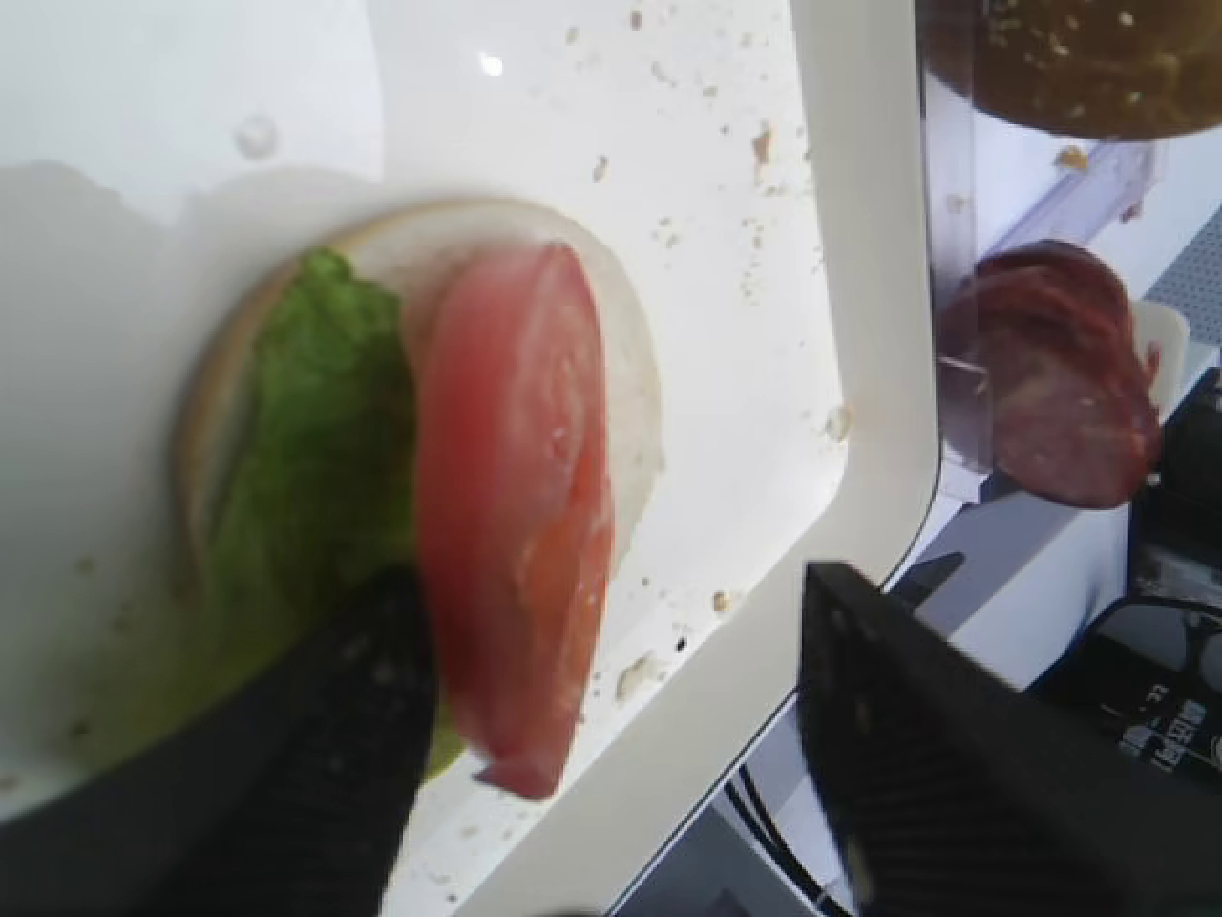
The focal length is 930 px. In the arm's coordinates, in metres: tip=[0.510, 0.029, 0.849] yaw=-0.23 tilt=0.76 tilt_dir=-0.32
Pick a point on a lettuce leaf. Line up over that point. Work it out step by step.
Lettuce leaf: at (314, 459)
Spot straight below the gripper: (433, 509)
Error right in the picture ≈ -0.019 m
Error up in the picture ≈ 0.016 m
Picture right, in the arm's axes = (cos(yaw), sin(yaw)) = (cos(-0.23), sin(-0.23)) = (0.974, -0.228)
Picture up, in the arm's axes = (-sin(yaw), cos(yaw)) = (0.228, 0.974)
Move = error right * picture right + error up * picture up = -0.019 * (0.974, -0.228) + 0.016 * (0.228, 0.974) = (-0.015, 0.020) m
Target = tip + move = (0.510, 0.029) + (-0.015, 0.020) = (0.495, 0.049) m
Distance to move = sqrt((-0.015)^2 + 0.020^2) = 0.025 m
Lined up before the move (within 0.02 m)? 0.025 >= 0.02, so no
